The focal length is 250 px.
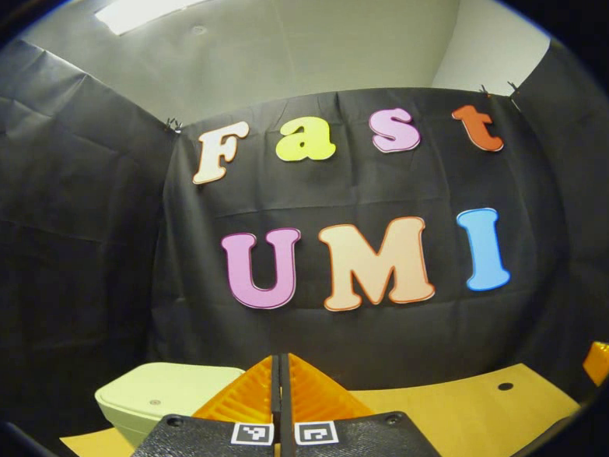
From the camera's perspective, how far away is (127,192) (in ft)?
2.437

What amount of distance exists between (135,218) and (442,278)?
109.6 centimetres

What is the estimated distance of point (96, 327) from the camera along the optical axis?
1.677 feet

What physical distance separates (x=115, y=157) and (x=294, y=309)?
34.83 inches

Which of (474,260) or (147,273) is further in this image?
(147,273)

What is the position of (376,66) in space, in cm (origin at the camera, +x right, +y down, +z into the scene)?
(58.0, -141.1, 144.1)

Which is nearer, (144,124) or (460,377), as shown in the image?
(460,377)

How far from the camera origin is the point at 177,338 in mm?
812

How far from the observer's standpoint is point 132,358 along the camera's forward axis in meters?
0.624

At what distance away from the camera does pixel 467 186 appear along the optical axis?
68.9 centimetres

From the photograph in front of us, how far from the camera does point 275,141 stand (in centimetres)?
91.0

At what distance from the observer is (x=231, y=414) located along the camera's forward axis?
6.6 cm

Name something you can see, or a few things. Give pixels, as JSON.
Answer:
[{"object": "bin", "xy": [159, 399]}]

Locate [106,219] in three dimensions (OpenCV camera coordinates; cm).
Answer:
(-66.3, -4.8, 63.1)

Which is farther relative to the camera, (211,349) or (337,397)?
(211,349)

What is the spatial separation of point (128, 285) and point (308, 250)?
0.670m

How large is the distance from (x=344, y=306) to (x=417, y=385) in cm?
41.5

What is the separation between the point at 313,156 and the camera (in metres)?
0.857
